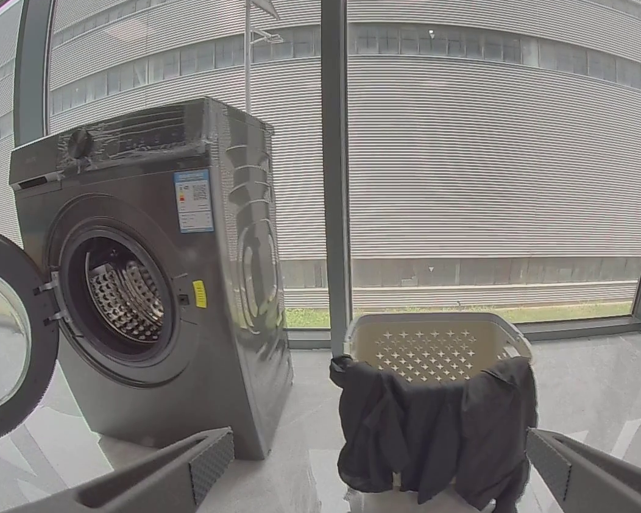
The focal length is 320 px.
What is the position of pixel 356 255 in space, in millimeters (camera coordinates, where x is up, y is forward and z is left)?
(4, 1228, -140)

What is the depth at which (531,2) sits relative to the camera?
0.85 m

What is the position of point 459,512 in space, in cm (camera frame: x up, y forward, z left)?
(-55.8, 51.5, -28.3)

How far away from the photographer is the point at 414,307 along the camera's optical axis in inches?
49.29

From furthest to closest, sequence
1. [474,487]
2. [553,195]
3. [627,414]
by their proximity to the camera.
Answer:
[553,195]
[627,414]
[474,487]

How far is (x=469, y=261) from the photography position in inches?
46.09

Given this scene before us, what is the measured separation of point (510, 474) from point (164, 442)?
2.786 ft

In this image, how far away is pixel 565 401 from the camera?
0.76 metres

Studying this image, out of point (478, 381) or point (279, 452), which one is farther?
point (279, 452)

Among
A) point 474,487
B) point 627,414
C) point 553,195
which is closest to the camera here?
point 474,487

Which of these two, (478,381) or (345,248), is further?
(345,248)

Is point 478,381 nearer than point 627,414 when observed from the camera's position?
Yes

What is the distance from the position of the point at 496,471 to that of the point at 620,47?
1634 mm

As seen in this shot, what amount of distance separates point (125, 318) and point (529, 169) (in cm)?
144.0

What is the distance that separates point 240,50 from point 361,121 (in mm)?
539

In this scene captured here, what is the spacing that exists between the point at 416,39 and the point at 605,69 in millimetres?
815

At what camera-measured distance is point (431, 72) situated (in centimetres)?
100.4

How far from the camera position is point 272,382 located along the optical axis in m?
0.83

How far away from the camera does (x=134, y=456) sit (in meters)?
0.74

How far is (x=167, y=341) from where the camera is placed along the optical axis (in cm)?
65.2

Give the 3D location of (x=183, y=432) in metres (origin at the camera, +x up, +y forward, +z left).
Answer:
(-0.440, 0.723, 0.363)

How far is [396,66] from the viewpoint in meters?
1.02

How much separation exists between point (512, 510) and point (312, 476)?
1.537 feet
